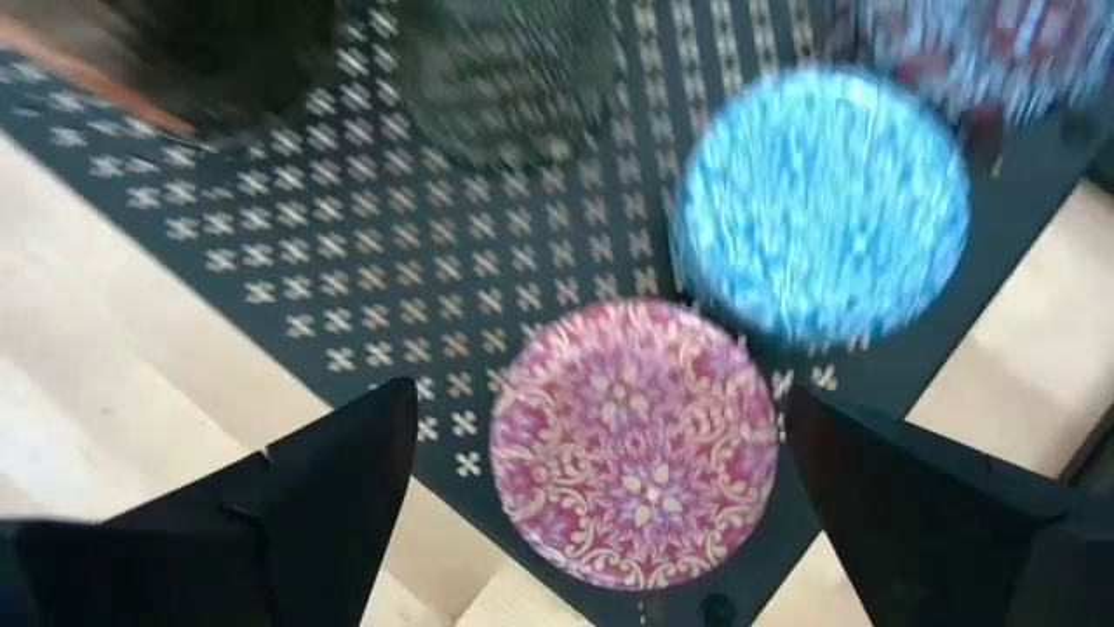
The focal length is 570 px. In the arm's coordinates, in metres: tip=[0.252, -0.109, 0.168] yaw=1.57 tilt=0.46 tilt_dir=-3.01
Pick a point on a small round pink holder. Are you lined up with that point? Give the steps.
Small round pink holder: pixel (636, 429)
Where the gripper would land: (607, 402)
Error right in the picture ≈ 0.006 m
Error up in the picture ≈ -0.006 m
Picture right, in the arm's axes = (cos(yaw), sin(yaw)) = (cos(1.57), sin(1.57)) = (0.001, 1.000)
Picture up, in the arm's axes = (-sin(yaw), cos(yaw)) = (-1.000, 0.001)
Move = error right × picture right + error up × picture up = 0.006 × (0.001, 1.000) + (-0.006) × (-1.000, 0.001) = (0.006, 0.006) m
New position = tip + move = (0.252, -0.109) + (0.006, 0.006) = (0.258, -0.103) m
Distance to move = √(0.006² + 0.006²) = 0.008 m
Lined up (within 0.02 m)? 0.008 < 0.02, so yes
